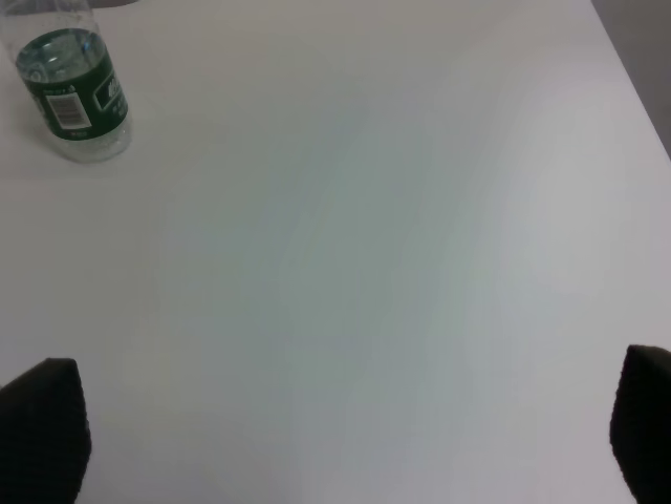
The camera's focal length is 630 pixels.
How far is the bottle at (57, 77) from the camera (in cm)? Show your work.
Physical span ~ 5.4 cm
Opposite edges: (28, 89), (109, 56)
Span in the image = sqrt((109 - 28)**2 + (89 - 56)**2) = 87 px
Depth = focal length * physical span / span in the image = 630 * 5.4 / 87 = 39.1 cm
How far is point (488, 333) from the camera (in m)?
0.357
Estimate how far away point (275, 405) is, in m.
0.334
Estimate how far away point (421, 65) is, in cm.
50.8
